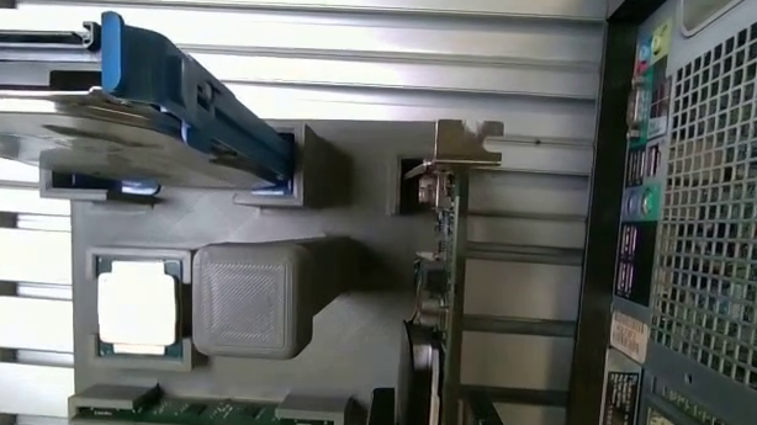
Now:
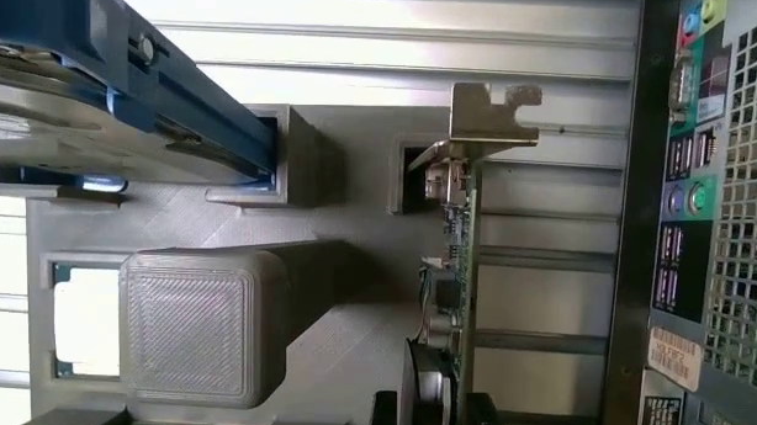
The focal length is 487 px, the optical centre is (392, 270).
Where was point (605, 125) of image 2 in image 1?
[575, 137]
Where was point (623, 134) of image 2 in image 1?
[590, 146]
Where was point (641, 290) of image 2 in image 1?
[604, 280]
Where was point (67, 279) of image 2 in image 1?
[109, 270]
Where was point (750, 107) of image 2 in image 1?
[683, 129]
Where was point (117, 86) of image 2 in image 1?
[190, 122]
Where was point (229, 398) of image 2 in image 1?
[274, 350]
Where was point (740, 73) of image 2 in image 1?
[677, 100]
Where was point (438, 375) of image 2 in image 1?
[429, 347]
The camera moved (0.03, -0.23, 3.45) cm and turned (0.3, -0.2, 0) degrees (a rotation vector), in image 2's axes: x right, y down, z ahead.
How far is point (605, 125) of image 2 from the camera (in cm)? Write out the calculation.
Same point in image 1: (575, 137)
Lens distortion: small
Without the rotation = (575, 137) rotated by (-0.3, 0.2, 0) degrees = (577, 140)
Disparity in x = 577 - 605 = -28 px
Pixels from centre = 577 - 392 = 185 px
Depth = (focal length * move right - pixels from centre * move ahead) / disparity = (487 * 0.03 - 185 * 3.45) / (-28) = (14.61 - 638.25) / (-28) = -623.64 / (-28) = 22.3 cm
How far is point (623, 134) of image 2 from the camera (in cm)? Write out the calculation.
Same point in image 1: (590, 146)
Lens distortion: small
Without the rotation = (590, 146) rotated by (-0.3, 0.2, 0) degrees = (592, 149)
Disparity in x = 592 - 623 = -31 px
Pixels from centre = 592 - 392 = 200 px
Depth = (focal length * move right - pixels from centre * move ahead) / disparity = (487 * 0.03 - 200 * 3.45) / (-31) = (14.61 - 690) / (-31) = -675.39 / (-31) = 21.8 cm
